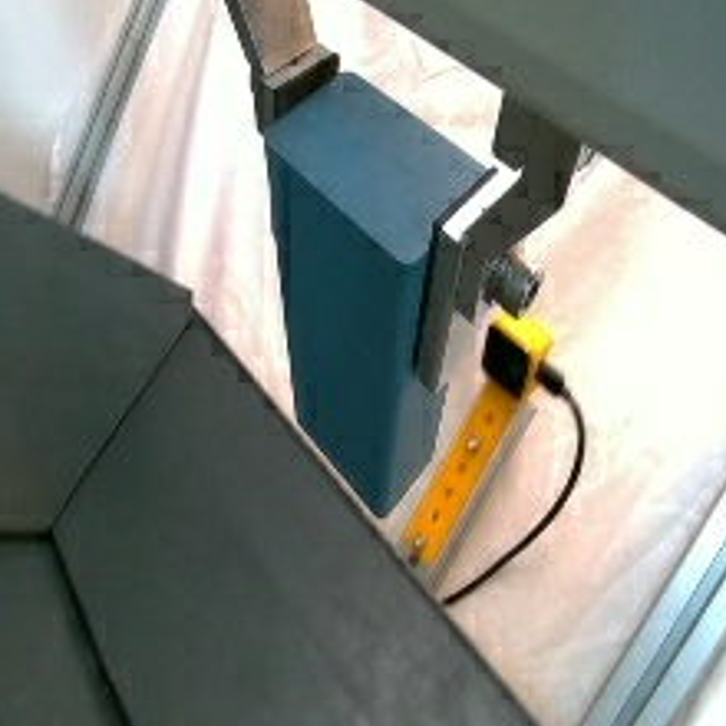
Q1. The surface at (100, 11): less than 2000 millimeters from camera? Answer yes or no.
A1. Yes.

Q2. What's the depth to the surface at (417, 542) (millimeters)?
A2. 450

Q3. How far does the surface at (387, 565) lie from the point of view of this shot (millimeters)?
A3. 400

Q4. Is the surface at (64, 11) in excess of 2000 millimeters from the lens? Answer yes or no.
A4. No.

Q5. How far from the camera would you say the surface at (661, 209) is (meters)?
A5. 0.452

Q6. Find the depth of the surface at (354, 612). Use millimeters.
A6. 376

